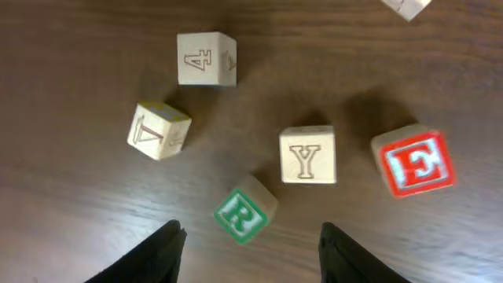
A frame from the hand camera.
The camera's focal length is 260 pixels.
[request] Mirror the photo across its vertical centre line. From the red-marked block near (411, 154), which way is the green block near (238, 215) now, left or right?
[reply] Right
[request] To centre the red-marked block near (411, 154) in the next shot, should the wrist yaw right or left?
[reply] Right
